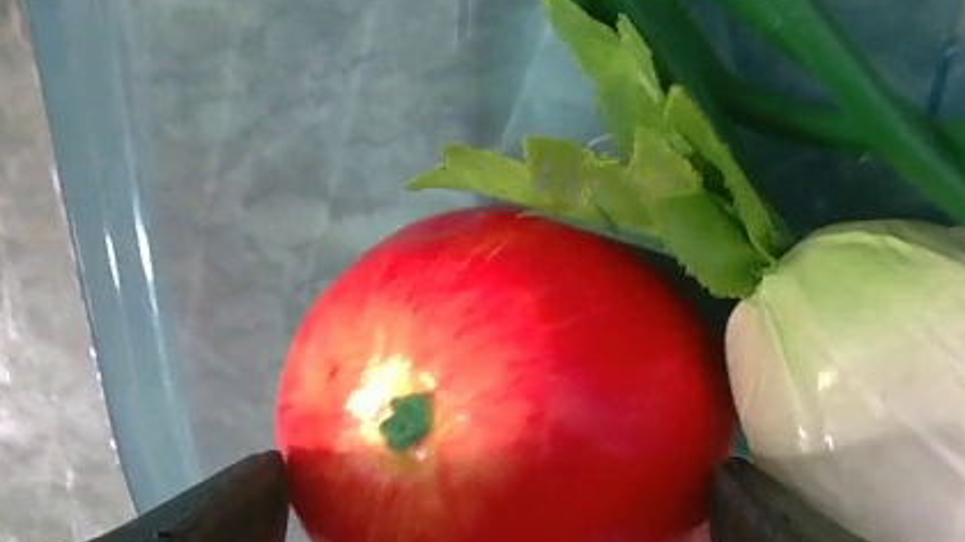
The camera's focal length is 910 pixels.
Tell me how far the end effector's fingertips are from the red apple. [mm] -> 22
